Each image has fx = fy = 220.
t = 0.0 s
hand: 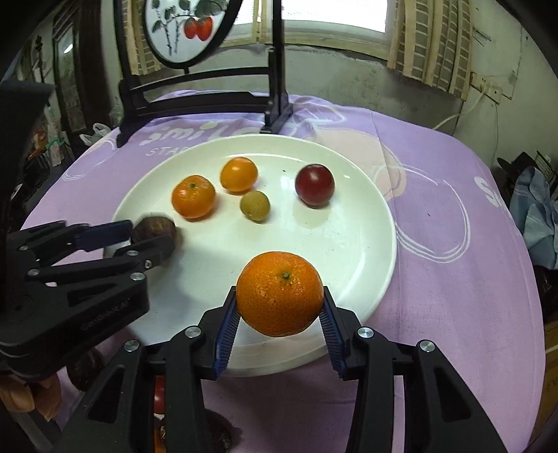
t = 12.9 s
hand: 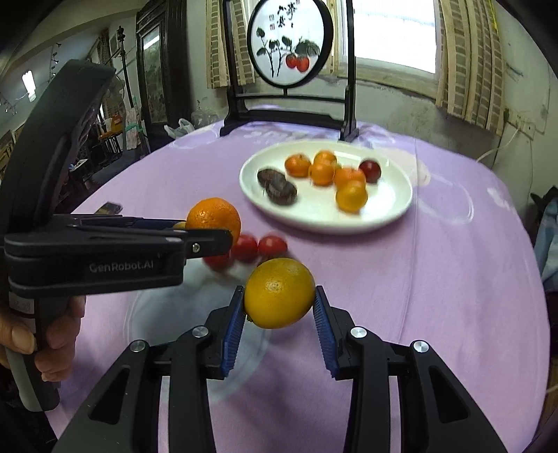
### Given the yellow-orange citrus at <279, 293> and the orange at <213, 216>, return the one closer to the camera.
The yellow-orange citrus.

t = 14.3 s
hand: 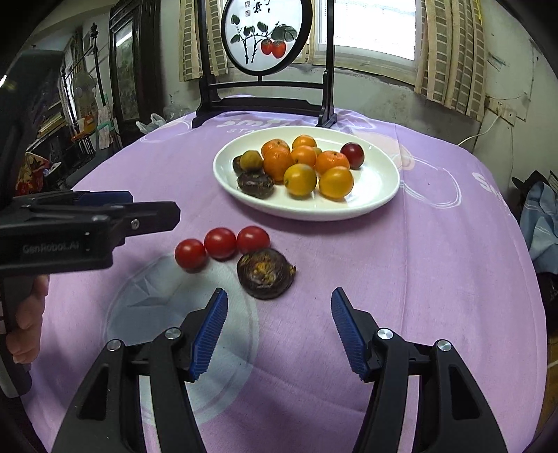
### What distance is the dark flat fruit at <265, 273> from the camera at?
165mm.

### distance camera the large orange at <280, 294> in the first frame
91mm.

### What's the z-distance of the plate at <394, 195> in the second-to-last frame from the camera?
281mm.

